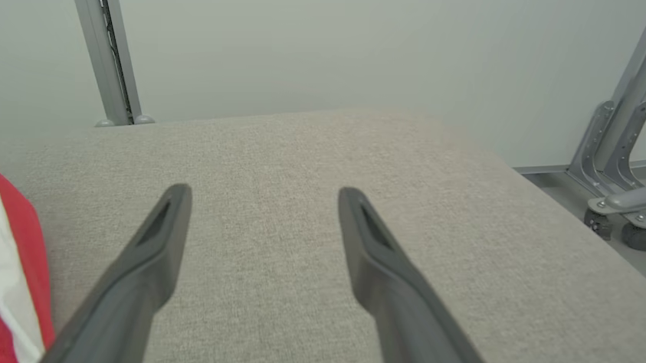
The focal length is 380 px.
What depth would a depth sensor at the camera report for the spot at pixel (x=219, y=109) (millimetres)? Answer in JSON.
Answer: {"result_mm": 702}
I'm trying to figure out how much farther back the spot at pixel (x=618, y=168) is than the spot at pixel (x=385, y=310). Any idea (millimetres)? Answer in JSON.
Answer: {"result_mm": 825}
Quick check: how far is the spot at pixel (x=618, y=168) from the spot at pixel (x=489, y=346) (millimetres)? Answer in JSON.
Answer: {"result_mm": 906}
